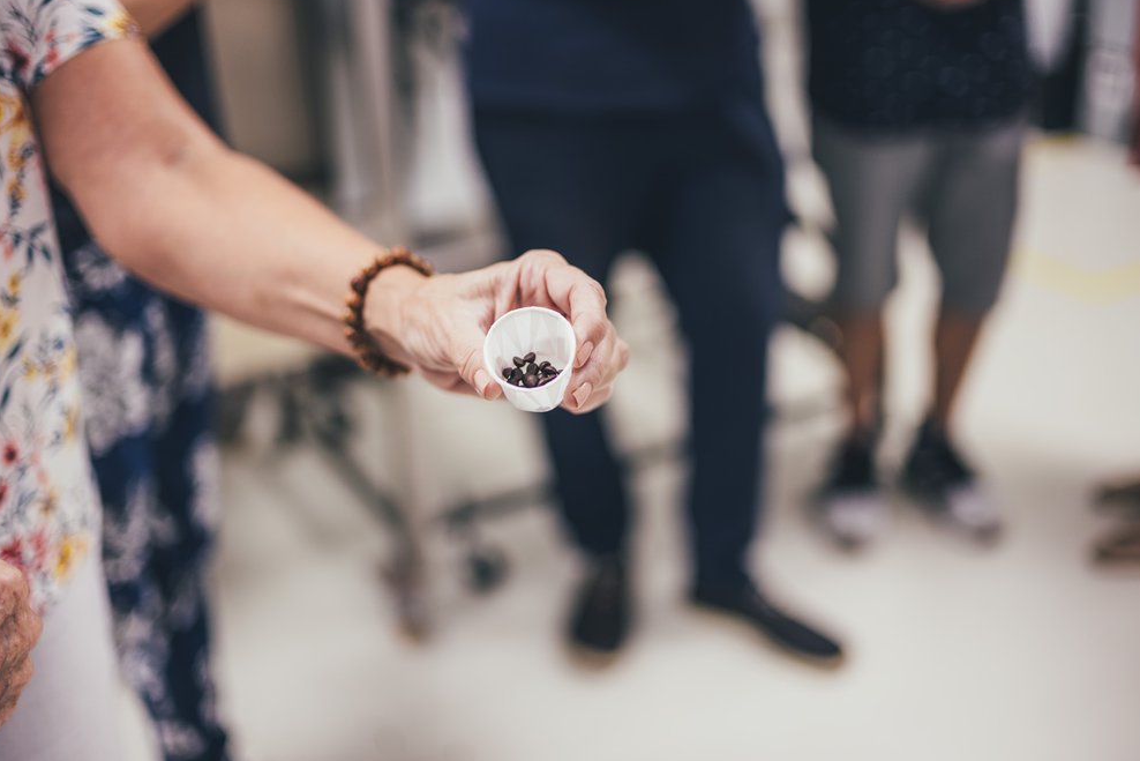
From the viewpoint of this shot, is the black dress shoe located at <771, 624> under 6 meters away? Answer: yep
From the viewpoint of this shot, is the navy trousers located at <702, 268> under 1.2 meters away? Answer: nope
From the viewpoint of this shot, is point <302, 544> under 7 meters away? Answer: yep
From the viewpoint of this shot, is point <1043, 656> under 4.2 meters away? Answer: yep
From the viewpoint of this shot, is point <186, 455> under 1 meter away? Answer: nope
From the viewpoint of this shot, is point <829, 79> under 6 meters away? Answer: yep
